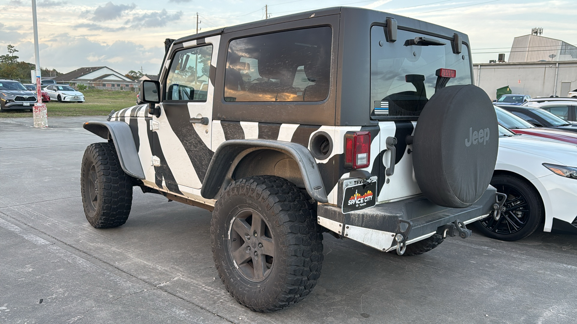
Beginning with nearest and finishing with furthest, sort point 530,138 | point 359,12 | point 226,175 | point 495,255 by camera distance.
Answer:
point 359,12 < point 226,175 < point 495,255 < point 530,138

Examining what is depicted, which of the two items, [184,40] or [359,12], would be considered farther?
[184,40]

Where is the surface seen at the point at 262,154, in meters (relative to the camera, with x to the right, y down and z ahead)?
(-0.20, -0.06, 3.44)

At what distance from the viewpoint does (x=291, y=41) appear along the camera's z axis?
3.12 meters

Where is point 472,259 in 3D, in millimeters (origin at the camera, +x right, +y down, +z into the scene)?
(1806, 951, 4332)

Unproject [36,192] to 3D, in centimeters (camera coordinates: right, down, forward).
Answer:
(-371, 45, 651)

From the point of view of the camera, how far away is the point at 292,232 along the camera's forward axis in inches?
112

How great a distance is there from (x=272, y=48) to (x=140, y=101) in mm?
1886

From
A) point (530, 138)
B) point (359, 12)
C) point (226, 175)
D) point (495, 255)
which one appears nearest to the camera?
point (359, 12)

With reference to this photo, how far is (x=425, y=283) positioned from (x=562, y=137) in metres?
3.85

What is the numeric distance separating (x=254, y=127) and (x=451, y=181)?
142cm

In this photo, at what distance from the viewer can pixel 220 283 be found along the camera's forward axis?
3602 millimetres

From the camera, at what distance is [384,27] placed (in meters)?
2.99

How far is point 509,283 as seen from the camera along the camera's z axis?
376cm

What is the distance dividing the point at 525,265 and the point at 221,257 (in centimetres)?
289

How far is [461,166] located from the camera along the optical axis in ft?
9.64

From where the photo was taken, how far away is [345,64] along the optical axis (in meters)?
2.79

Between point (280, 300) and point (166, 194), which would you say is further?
point (166, 194)

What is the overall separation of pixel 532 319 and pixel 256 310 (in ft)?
6.40

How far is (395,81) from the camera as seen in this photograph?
3.10 meters

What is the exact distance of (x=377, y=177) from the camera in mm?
2947

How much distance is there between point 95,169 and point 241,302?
265 cm

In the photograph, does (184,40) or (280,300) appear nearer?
(280,300)
